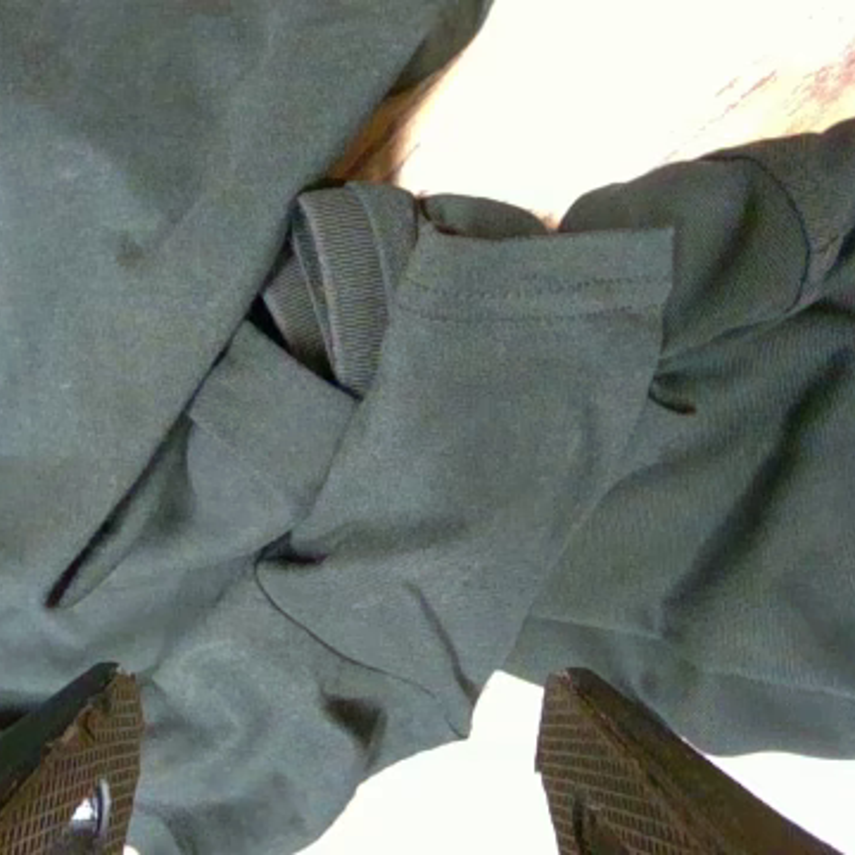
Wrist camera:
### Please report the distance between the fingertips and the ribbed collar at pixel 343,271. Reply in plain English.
Something like 0.111 m.

